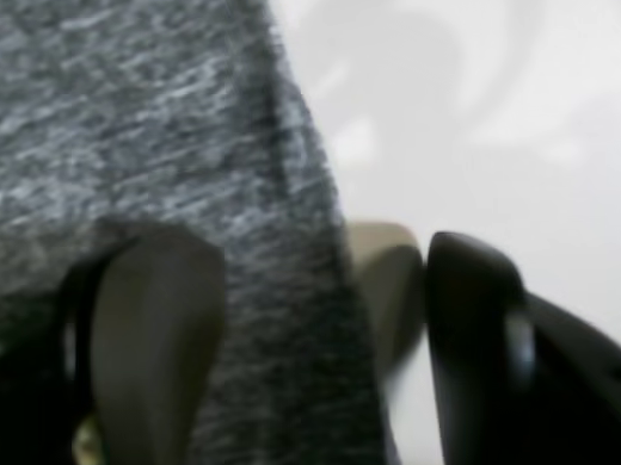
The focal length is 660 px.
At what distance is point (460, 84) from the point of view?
0.122 metres

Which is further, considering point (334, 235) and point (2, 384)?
point (334, 235)

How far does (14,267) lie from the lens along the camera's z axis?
105 mm

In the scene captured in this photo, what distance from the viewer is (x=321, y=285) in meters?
0.110

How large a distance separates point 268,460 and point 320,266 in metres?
0.037

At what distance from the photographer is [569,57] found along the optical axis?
0.123 meters

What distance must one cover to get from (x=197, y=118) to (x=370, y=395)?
55 millimetres

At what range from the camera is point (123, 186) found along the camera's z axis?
0.343ft

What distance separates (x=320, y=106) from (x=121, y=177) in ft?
0.121

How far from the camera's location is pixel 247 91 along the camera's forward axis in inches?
4.08

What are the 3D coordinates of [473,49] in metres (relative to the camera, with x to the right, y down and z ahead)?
(0.029, -0.032, 0.121)

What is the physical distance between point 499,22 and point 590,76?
0.066 ft

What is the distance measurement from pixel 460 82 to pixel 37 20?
7.1cm

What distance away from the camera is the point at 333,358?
4.41 inches

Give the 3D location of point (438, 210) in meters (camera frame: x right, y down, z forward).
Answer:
(0.025, -0.004, 0.128)

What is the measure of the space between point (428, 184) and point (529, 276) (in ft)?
0.096

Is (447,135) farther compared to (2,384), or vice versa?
(447,135)

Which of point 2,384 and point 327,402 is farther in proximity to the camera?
point 327,402

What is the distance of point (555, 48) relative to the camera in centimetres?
12.2

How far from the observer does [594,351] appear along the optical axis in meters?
0.079

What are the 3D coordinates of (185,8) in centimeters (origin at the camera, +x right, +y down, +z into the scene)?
(-1.9, -3.3, 10.0)
